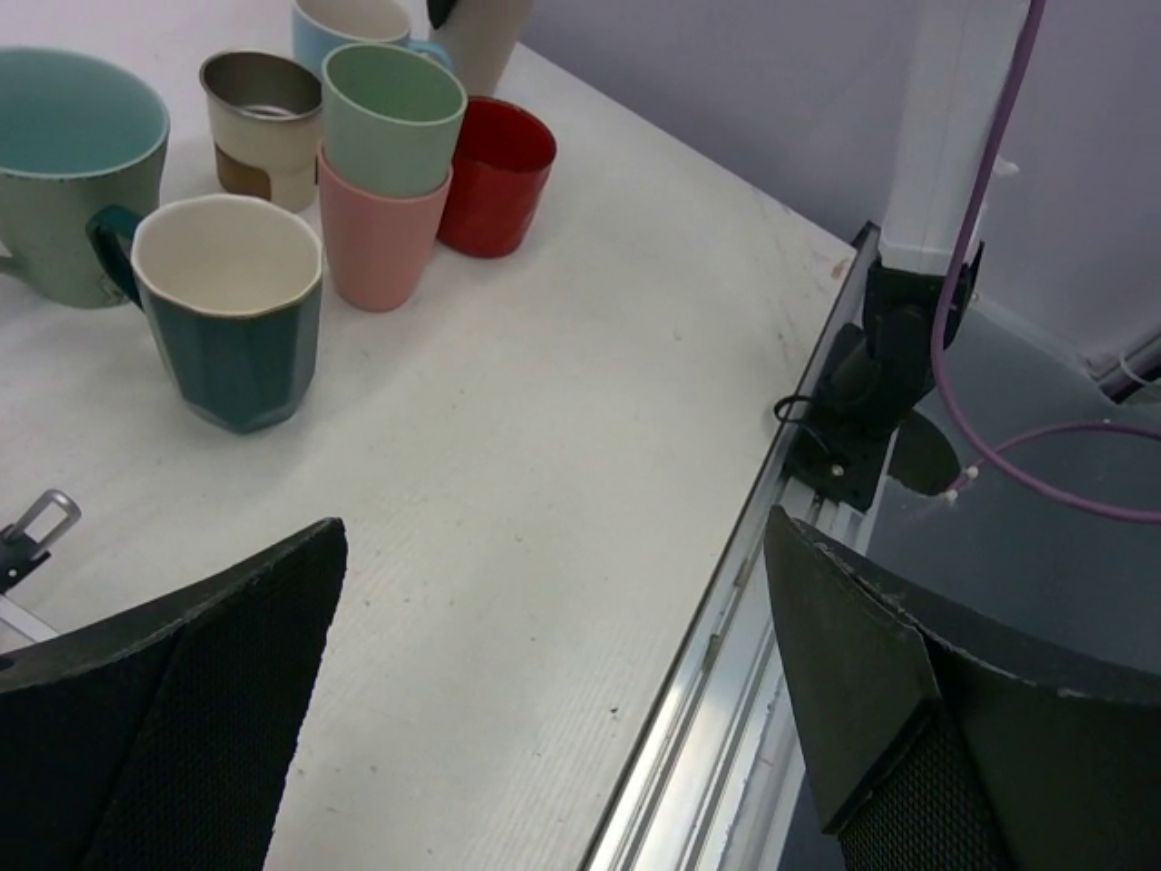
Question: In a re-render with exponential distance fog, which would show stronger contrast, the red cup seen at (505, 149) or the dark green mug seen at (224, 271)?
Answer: the dark green mug

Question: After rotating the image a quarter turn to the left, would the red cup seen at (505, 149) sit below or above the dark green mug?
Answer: above

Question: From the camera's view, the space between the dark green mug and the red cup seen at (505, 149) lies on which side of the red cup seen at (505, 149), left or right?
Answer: left

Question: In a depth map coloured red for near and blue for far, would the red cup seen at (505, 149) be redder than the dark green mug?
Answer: no

